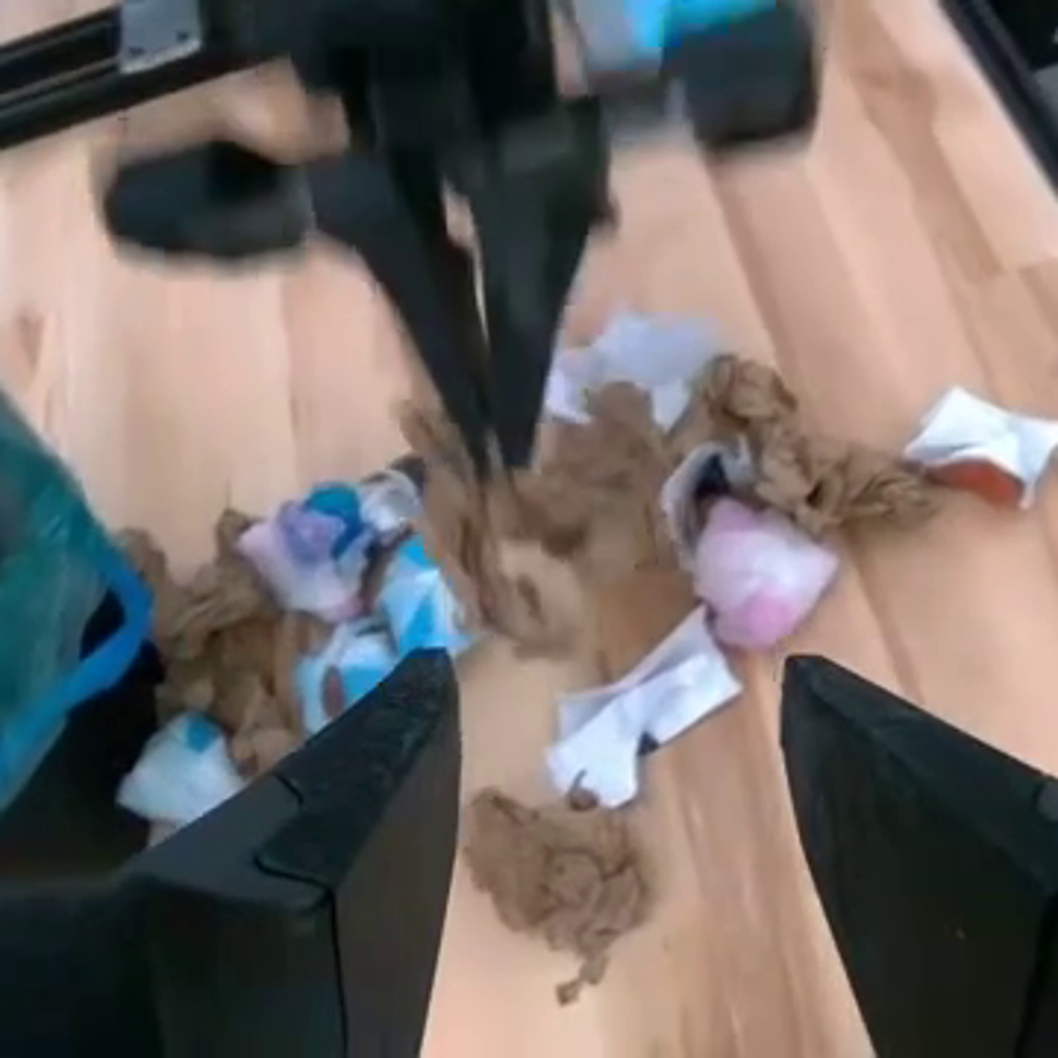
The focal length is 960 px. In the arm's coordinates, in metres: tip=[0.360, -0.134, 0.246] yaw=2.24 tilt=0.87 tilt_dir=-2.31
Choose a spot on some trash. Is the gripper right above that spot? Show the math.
Trash: pixel (606, 483)
Going straight down, the gripper lands at: (718, 938)
Gap right in the image ≈ -0.031 m
Gap up in the image ≈ 0.171 m
Image right, in the arm's axes = (cos(yaw), sin(yaw)) = (cos(2.24), sin(2.24)) = (-0.620, 0.784)
Image up, in the arm's axes = (-sin(yaw), cos(yaw)) = (-0.784, -0.620)
Move = gap right · image right + gap up · image up = -0.031 · (-0.620, 0.784) + 0.171 · (-0.784, -0.620) = (-0.115, -0.130) m
Target = tip + move = (0.360, -0.134) + (-0.115, -0.130) = (0.245, -0.264) m
Distance to move = √((-0.115)² + (-0.130)²) = 0.174 m
Lined up (within 0.02 m)? 0.174 ≥ 0.02, so no
